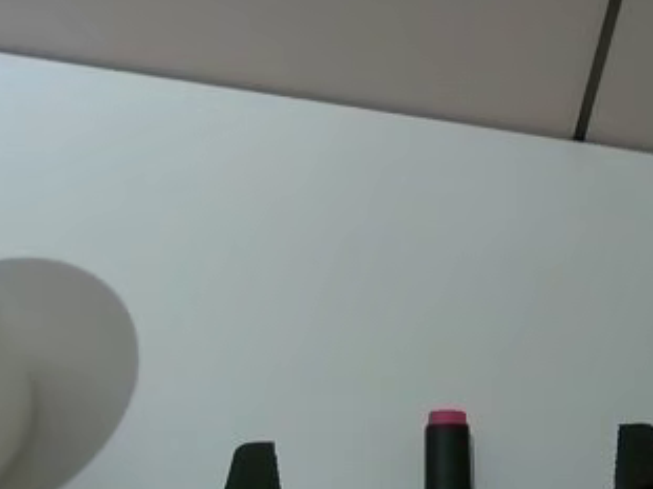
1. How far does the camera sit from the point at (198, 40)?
Close to 34.6 centimeters.
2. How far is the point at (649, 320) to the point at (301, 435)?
Estimated: 12.7 centimeters.
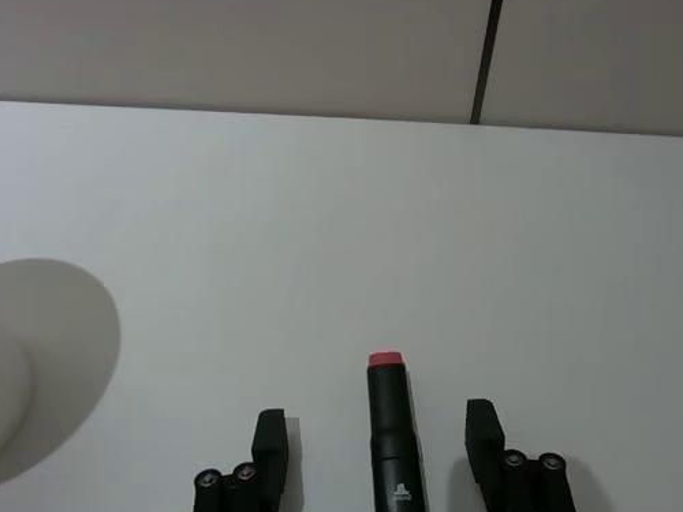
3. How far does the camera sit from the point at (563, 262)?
Close to 22.3 centimeters.
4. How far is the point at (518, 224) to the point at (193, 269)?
Estimated: 14.2 centimeters.
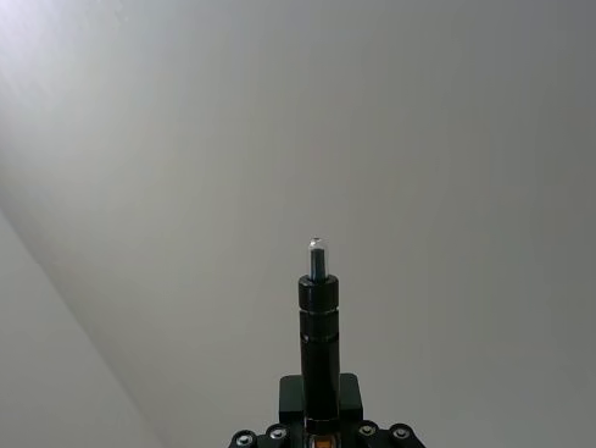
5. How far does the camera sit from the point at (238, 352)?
Close to 53.4 centimeters.
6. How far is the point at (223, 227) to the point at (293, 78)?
Estimated: 17.4 centimeters.
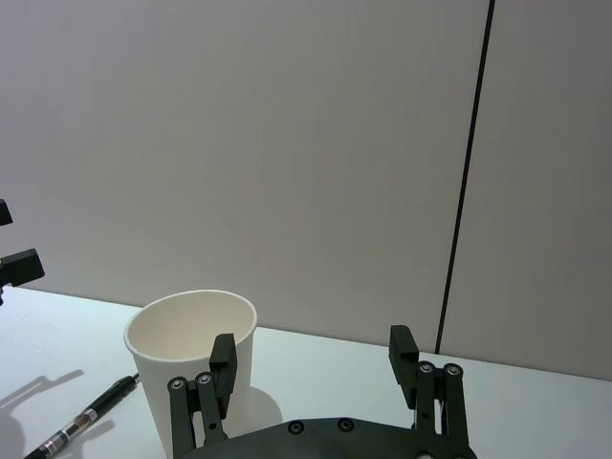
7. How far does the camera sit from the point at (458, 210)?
Close to 35.0 centimeters.
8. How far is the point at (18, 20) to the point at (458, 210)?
Estimated: 50.0 centimeters.
